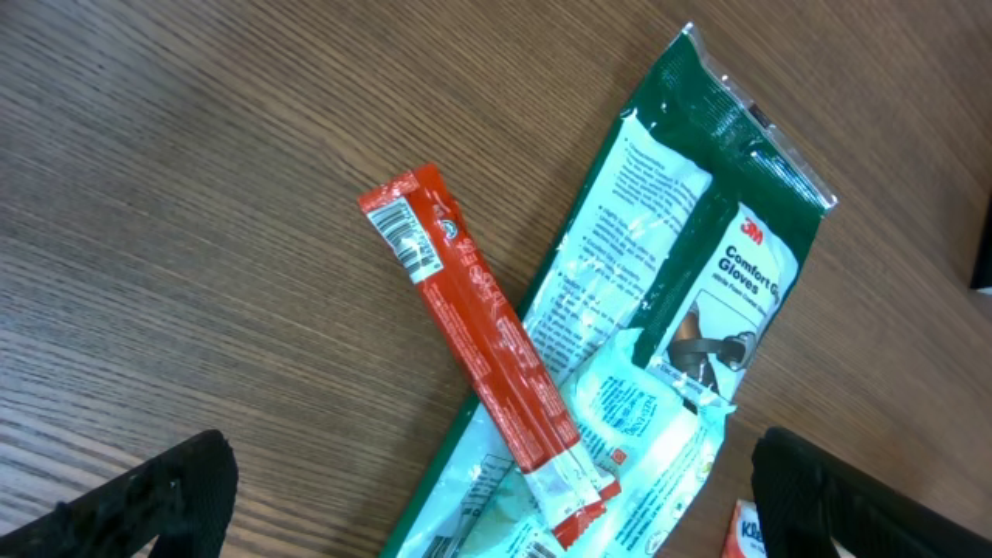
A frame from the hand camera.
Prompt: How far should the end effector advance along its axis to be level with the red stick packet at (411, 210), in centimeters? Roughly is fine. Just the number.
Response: 11

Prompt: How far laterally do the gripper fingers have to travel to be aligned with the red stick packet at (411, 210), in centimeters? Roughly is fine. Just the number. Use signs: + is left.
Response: 3

